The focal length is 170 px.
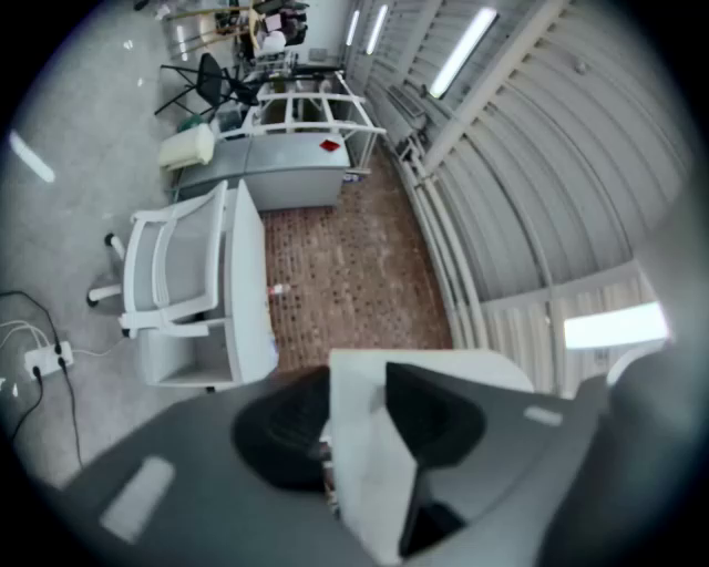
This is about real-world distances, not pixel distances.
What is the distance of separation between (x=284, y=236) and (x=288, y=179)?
1.766ft

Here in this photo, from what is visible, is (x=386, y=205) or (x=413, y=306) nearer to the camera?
(x=413, y=306)

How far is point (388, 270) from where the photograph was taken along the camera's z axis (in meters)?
1.690

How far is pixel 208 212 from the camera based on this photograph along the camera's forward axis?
1.376 ft

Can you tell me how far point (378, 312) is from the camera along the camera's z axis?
156.1 centimetres

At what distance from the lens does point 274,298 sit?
1.385 metres

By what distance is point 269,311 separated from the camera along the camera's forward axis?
134.9 centimetres

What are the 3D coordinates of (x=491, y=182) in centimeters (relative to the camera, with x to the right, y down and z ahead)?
(133.6, -98.5, 122.9)

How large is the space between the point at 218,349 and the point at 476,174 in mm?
2865

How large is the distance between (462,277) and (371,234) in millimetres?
1046

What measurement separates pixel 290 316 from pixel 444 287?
1629mm

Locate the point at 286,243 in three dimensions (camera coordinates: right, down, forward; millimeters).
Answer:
(-667, -377, 1525)

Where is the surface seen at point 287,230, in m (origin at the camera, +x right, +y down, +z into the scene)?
(-0.674, -0.509, 1.554)

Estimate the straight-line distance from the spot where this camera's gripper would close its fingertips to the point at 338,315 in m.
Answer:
1.399

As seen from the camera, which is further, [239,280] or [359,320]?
[359,320]

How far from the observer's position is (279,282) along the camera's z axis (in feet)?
4.681

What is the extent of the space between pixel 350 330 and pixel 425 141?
2.662 m

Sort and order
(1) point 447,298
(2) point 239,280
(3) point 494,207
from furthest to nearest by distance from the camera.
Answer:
(1) point 447,298
(3) point 494,207
(2) point 239,280

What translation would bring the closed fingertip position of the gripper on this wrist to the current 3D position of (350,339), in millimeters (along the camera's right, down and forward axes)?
(-51, 461, 1338)

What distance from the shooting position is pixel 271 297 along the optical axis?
138.1cm

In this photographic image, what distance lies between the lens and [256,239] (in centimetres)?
112.4

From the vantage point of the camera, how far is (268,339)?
1076mm

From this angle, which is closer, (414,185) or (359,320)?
(359,320)

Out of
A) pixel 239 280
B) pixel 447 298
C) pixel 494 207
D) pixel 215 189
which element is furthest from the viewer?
pixel 447 298

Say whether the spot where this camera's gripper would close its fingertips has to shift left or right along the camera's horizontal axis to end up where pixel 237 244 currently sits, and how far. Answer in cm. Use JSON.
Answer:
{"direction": "left", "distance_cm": 64.7}

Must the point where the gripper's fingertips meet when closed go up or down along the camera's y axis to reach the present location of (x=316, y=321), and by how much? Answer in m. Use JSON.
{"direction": "down", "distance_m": 0.296}

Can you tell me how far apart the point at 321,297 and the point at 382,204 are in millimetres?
1312
